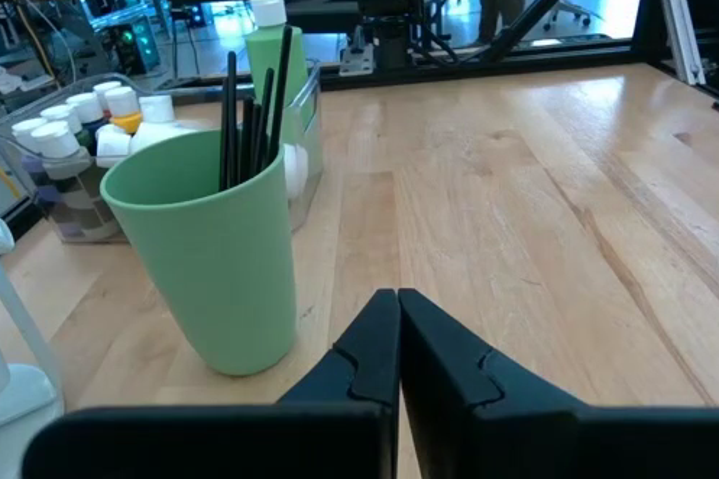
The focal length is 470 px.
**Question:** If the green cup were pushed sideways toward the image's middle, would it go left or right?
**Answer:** right

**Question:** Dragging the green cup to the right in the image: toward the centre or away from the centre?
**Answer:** toward the centre

